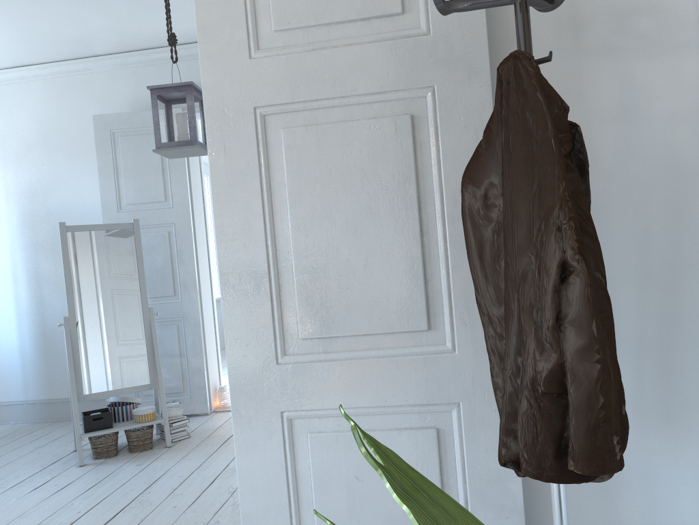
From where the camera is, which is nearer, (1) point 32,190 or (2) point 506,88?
(2) point 506,88

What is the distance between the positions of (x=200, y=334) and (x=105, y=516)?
189 centimetres

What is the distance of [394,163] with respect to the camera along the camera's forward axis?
1376 millimetres

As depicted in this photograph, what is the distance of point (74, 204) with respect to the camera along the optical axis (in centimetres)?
481

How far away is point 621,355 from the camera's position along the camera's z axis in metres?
1.41

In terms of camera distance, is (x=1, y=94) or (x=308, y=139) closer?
(x=308, y=139)

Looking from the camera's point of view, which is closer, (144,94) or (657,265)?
(657,265)

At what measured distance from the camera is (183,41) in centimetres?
449

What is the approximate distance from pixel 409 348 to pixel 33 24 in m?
3.85

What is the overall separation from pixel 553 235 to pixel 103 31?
4159 millimetres

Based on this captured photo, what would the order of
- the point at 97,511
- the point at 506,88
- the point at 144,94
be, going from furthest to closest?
the point at 144,94 → the point at 97,511 → the point at 506,88

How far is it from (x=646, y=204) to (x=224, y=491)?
246 cm

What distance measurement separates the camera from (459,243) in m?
1.37

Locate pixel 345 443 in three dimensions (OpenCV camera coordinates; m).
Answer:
(-0.01, 0.40, 1.42)

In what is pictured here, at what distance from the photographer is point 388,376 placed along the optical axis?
140 cm

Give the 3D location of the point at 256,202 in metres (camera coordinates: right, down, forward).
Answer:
(-0.22, -0.17, 1.42)

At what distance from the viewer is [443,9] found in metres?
1.17

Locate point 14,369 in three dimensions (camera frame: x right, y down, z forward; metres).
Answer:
(-2.73, 0.78, 4.94)

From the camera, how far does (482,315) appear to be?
1.07 m

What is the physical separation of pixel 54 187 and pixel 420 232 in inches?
170

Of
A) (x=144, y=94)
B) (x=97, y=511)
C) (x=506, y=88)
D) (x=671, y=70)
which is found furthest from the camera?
(x=144, y=94)

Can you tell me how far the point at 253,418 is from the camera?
4.74 ft

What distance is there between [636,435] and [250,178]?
3.56 feet
